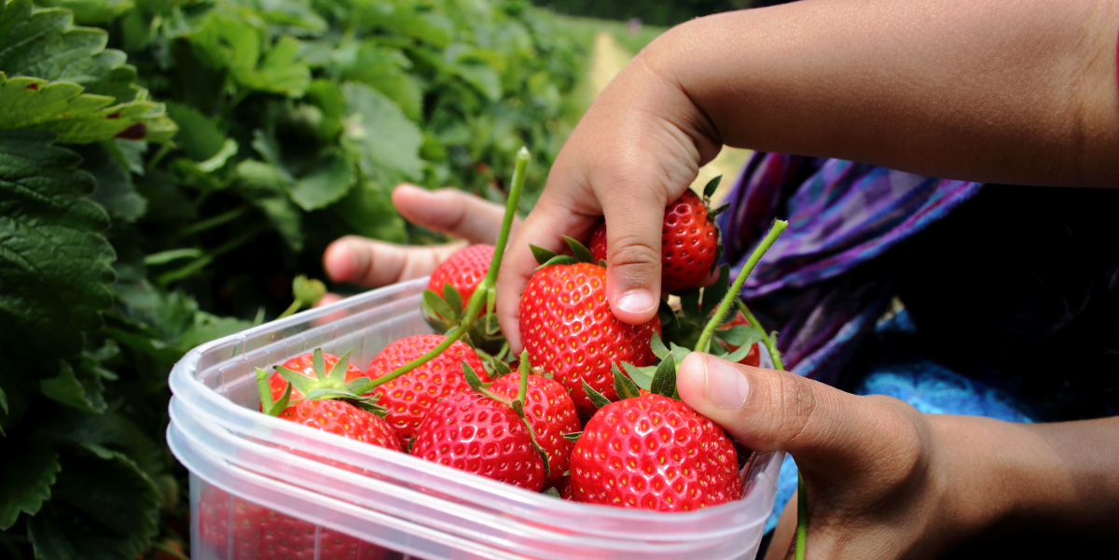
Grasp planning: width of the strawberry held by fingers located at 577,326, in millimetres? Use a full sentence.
The strawberry held by fingers located at 577,326 is approximately 34 mm in width.
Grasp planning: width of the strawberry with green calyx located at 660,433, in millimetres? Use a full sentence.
The strawberry with green calyx located at 660,433 is approximately 38 mm in width.
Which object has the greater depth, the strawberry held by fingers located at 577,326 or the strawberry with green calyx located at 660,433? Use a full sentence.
Seen from the camera, of the strawberry held by fingers located at 577,326 and the strawberry with green calyx located at 660,433 the further one is the strawberry held by fingers.
